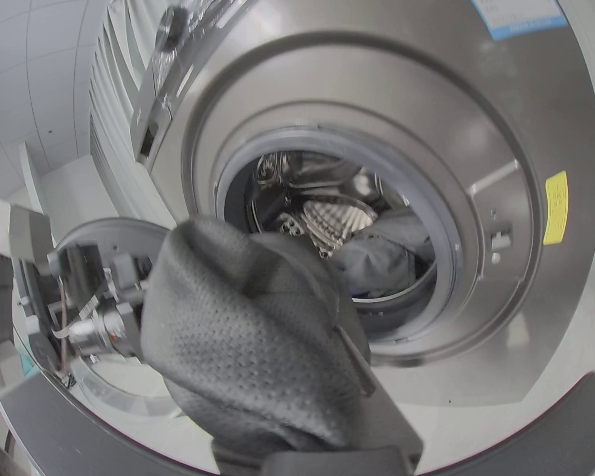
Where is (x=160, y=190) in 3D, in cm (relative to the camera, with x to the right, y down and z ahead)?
(-28.1, -9.0, 35.7)

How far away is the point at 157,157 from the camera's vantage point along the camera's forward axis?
28.9 centimetres

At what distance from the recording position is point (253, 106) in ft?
0.53

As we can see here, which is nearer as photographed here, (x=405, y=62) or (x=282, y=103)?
(x=405, y=62)

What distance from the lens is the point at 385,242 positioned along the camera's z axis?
32.6cm

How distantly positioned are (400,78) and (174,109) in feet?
0.84

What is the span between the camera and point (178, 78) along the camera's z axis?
16.8 centimetres

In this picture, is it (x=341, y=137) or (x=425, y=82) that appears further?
(x=341, y=137)

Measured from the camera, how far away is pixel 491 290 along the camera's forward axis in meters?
0.13

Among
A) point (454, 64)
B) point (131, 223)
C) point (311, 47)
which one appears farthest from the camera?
point (131, 223)

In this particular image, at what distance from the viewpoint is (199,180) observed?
271 millimetres

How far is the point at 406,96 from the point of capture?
0.322 ft

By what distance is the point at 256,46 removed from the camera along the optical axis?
0.384ft

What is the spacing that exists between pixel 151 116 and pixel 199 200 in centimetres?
15.2

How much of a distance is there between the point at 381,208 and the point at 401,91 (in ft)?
1.16

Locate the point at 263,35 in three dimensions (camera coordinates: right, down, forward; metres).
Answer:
(-0.030, -0.156, 0.109)

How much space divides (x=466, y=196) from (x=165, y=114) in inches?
13.81

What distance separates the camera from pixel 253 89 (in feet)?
0.49

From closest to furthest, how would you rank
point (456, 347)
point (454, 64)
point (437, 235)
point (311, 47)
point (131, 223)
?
point (454, 64) → point (311, 47) → point (437, 235) → point (456, 347) → point (131, 223)

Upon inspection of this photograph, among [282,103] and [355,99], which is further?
[282,103]

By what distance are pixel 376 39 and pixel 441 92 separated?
0.05 m

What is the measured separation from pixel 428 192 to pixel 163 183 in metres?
0.41

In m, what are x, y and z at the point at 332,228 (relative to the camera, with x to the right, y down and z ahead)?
(0.098, -0.025, 0.551)
